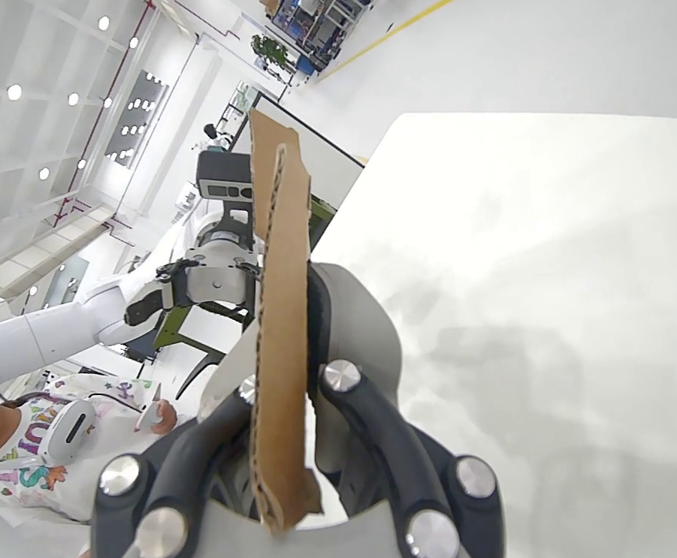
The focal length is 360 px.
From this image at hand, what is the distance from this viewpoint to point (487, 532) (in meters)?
0.062

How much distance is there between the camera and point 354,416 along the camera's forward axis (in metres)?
0.081

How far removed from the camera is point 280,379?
0.267 ft

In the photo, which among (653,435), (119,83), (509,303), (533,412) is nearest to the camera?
(653,435)

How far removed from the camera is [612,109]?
3.434 ft

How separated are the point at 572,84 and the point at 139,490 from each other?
160.1 centimetres

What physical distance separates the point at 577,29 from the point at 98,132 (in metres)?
6.946

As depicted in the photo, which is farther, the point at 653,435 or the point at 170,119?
the point at 170,119

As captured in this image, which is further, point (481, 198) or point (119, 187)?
point (119, 187)

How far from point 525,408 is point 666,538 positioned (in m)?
0.100

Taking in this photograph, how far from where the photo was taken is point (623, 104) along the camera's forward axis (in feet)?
3.355

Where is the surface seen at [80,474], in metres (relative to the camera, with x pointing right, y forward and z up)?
(-0.588, 0.753, -0.444)

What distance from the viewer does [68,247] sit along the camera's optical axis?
5.567 m

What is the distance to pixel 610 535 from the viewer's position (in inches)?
7.01

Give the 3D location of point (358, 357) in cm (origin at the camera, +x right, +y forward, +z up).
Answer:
(0.6, 9.9, -2.1)

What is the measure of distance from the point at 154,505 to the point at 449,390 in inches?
11.44

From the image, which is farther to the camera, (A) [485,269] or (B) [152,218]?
(B) [152,218]

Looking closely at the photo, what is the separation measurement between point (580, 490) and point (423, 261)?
0.887 ft

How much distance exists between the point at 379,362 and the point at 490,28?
2.309m

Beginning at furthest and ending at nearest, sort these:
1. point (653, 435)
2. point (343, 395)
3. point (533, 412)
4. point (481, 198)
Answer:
point (481, 198), point (533, 412), point (653, 435), point (343, 395)

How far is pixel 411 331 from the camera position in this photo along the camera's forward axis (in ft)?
1.287

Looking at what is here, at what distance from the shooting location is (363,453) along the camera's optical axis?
0.263ft

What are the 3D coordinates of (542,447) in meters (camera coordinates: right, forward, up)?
(0.131, 0.228, -0.108)
